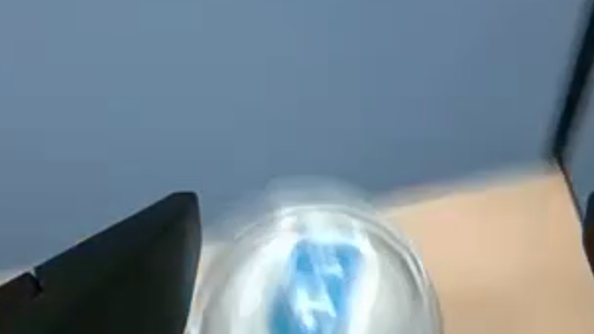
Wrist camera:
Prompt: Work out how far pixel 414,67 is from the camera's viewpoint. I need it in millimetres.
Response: 366mm from the camera.

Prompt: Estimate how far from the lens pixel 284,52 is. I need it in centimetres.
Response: That's 39.2cm.

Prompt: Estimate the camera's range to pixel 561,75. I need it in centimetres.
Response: Close to 34.3cm.

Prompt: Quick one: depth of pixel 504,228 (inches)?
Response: Looks like 10.6in.

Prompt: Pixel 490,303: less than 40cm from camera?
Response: yep

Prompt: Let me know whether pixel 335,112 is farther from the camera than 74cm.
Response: nope

